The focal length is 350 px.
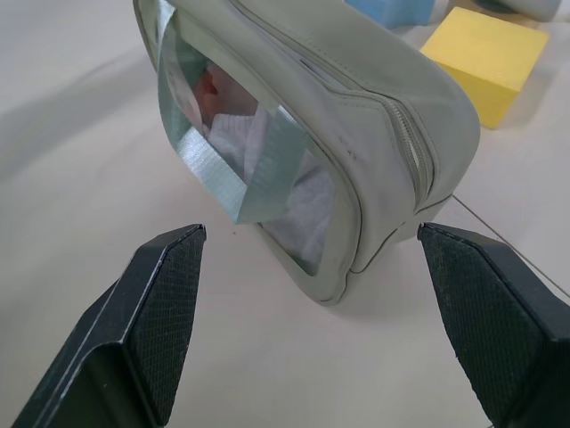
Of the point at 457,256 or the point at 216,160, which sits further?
the point at 216,160

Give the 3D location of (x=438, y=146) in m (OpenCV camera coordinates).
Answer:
(0.080, -0.033, 0.176)

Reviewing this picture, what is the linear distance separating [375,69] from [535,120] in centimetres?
26.6

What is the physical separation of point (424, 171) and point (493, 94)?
212 millimetres

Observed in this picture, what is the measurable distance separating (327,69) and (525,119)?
0.280 m

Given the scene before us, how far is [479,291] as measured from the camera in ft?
0.236

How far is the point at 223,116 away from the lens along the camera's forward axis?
25.5cm

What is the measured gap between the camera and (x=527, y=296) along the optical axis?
6.2 centimetres

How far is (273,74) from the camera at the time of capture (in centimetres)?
16.6

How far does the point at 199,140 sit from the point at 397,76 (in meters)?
0.134

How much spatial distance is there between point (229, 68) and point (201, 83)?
77 millimetres

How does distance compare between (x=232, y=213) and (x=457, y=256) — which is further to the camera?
(x=232, y=213)

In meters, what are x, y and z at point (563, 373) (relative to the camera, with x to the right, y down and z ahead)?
(0.046, 0.026, 0.056)

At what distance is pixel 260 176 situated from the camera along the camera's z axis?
18.7cm

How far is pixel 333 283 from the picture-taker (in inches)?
8.24

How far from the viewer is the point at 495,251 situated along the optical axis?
7.4cm

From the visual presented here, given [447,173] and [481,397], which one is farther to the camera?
[447,173]

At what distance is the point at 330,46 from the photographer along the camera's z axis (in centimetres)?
18.3

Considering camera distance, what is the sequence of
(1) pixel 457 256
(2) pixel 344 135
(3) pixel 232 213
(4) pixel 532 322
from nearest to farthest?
1. (4) pixel 532 322
2. (1) pixel 457 256
3. (2) pixel 344 135
4. (3) pixel 232 213

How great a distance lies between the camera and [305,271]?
0.774 ft

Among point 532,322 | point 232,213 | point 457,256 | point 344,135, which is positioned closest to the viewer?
point 532,322

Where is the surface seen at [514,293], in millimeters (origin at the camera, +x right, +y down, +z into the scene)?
(43, 15, 63)

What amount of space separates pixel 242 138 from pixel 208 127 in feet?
0.119
